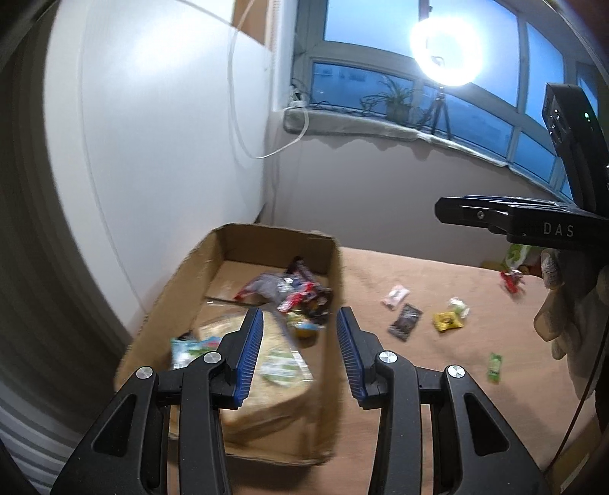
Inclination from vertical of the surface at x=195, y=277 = 12 deg
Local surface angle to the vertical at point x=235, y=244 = 8 deg
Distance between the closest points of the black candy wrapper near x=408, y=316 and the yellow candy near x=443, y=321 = 22mm
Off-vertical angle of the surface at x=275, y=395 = 85 deg
